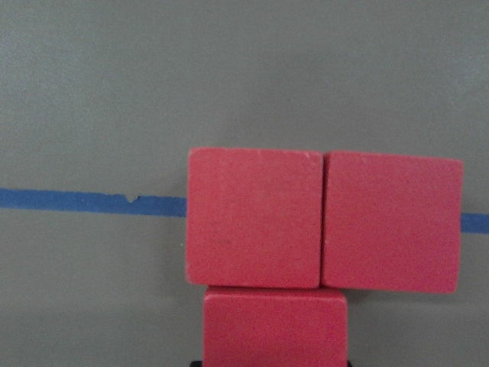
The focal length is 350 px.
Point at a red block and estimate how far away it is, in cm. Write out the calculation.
Location: (393, 209)
Endpoints: (324, 218), (460, 225)
Apparent span = sqrt((460 - 324)**2 + (225 - 218)**2) = 136 px
True span ~ 5.1 cm
Depth = focal length * true span / apparent span = 350 * 5.1 / 136 = 13.1 cm
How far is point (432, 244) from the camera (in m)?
0.131
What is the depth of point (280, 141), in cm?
18.0
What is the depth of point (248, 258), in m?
0.131
